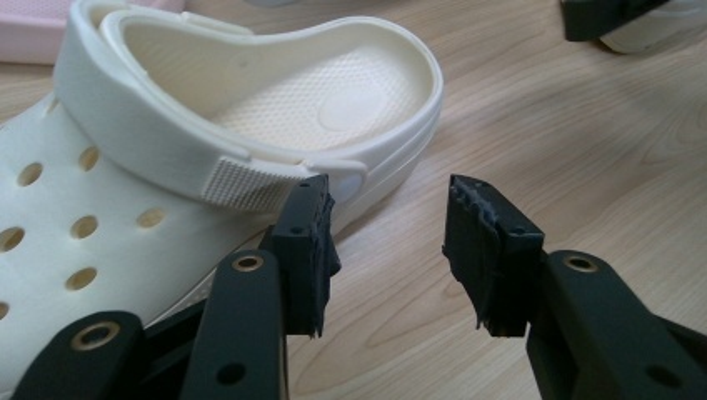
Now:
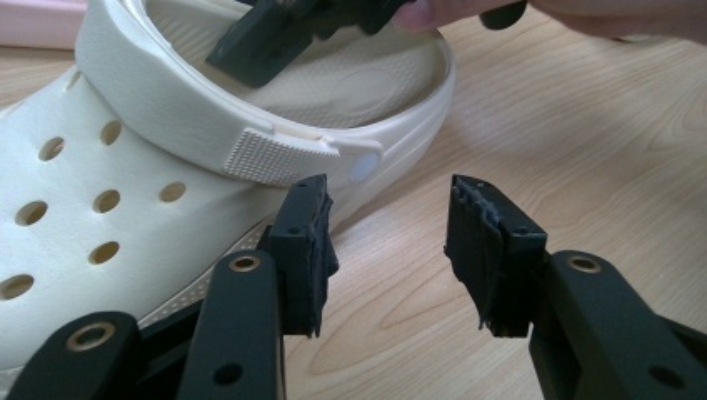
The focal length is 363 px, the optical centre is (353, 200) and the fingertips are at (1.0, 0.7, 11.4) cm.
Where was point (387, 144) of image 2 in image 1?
[372, 163]
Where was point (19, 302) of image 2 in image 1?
out of view
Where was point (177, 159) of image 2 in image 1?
[154, 186]
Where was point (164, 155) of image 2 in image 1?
[141, 182]
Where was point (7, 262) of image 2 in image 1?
out of view
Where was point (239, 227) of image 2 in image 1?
[219, 251]
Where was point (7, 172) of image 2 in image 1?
out of view
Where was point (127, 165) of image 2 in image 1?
[105, 192]
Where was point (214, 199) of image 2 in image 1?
[192, 224]
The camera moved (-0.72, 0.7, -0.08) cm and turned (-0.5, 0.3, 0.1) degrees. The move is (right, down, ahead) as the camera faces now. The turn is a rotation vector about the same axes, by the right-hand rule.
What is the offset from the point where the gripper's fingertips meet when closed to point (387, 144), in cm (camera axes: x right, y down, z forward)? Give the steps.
Match in image 1: (372, 163)
Lens distortion: small
Corrected for the turn = (372, 163) rotated by (0.5, -0.3, -0.1) degrees = (370, 160)
Shift in x = 370 - 387 = -17 px
Pixels from centre = 370 - 353 = 17 px
Depth = (focal length * move right - pixels from centre * move ahead) / shift = (363 * (-0.72) - 17 * (-0.08)) / (-17) = (-261.36 - (-1.36)) / (-17) = -260 / (-17) = 15.3 cm
Right of the camera = (x - centre x) * depth / focal length = (387 - 353) * 15.3 / 363 = 1.4 cm
Down from the camera = (y - centre y) * depth / focal length = (144 - 200) * 15.3 / 363 = -2.4 cm
From the fingertips = (right, down, depth) - fingertips = (1.4, -2.4, 15.3) - (1.0, 0.7, 11.4) = (0.4, -3.1, 3.9) cm
Between the fingers? no
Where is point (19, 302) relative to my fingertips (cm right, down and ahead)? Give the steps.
Match in image 1: out of view, so can't triangulate
Depth: about 10.6 cm
Right of the camera = (x - centre x) * depth / focal length = (19 - 353) * 10.6 / 363 = -9.8 cm
Down from the camera = (y - centre y) * depth / focal length = (302 - 200) * 10.6 / 363 = 3.0 cm
From the fingertips = (right, down, depth) - fingertips = (-9.8, 3.0, 10.6) - (1.0, 0.7, 11.4) = (-10.8, 2.3, -0.8) cm
Between the fingers? no
